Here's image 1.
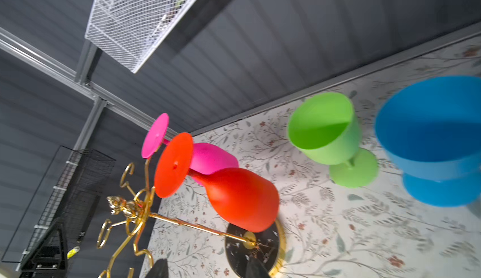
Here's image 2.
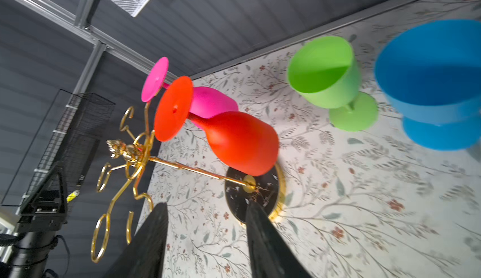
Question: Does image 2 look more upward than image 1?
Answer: No.

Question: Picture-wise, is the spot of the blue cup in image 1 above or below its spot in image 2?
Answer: Below.

